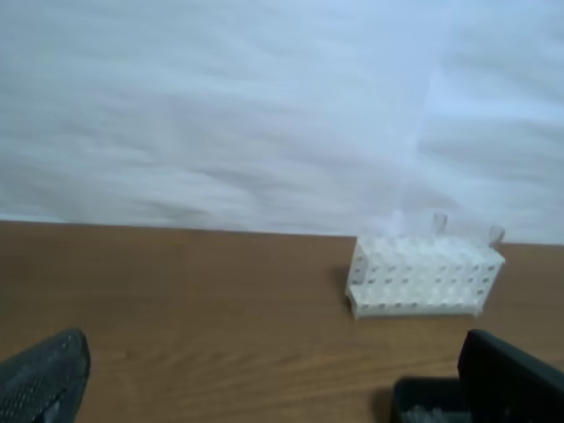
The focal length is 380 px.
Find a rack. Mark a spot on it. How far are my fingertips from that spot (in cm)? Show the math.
Where the fingertips would meet: pixel (273, 352), depth ~ 9.7 cm
Rack: pixel (423, 276), depth ~ 47.3 cm
Forward = object depth - fingertip depth = 47.3 - 9.7 = 37.6 cm
Right of the fingertips ~ 18.8 cm
Down from the fingertips ~ 4.4 cm
Distance = sqrt(forward**2 + right**2 + down**2) = sqrt(37.6**2 + 18.8**2 + 4.4**2) = 42.3 cm
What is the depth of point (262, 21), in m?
0.501
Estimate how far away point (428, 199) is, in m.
0.644
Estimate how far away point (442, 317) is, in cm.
50.4
